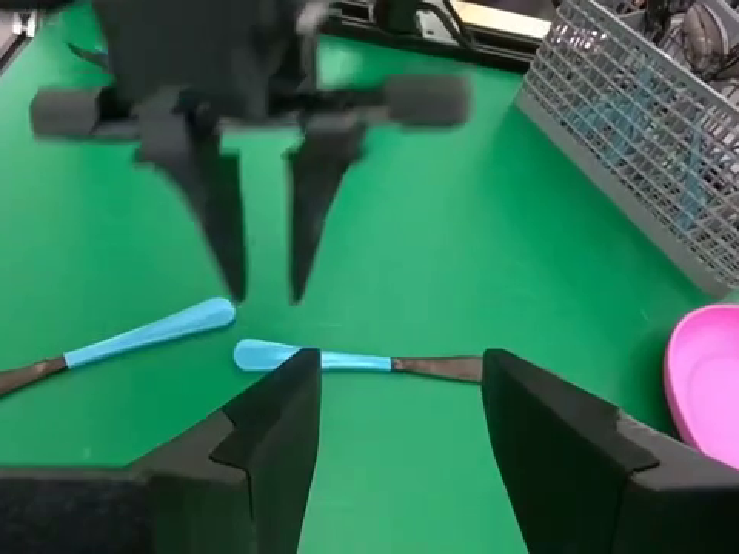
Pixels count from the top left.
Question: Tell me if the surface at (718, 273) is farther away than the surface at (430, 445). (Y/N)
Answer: Y

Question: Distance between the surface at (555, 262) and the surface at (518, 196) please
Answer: 8.1 centimeters

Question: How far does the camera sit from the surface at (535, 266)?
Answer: 42.4 centimeters

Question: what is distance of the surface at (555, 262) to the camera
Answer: 43.3 centimeters

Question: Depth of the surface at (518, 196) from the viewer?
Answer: 47.9 centimeters

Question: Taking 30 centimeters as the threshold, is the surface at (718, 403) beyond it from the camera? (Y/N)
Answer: Y

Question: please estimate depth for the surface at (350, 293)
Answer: 36.0 centimeters

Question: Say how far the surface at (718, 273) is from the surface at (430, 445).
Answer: 32.4 centimeters

